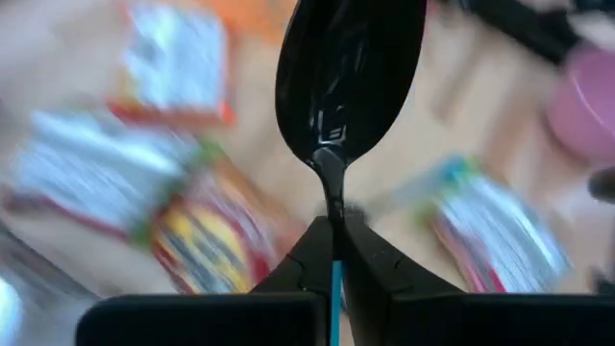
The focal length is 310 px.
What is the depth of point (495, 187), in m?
0.315
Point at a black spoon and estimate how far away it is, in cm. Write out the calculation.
Position in the image: (348, 81)
Endpoints: (275, 93), (389, 127)
Span in the image = √((389 - 275)² + (127 - 93)²) = 119 px
Actual span ≈ 3.9 cm
Distance = focal length × actual span / span in the image = 310 × 3.9 / 119 = 10.2 cm
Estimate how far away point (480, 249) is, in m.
0.286
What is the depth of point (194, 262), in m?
0.228
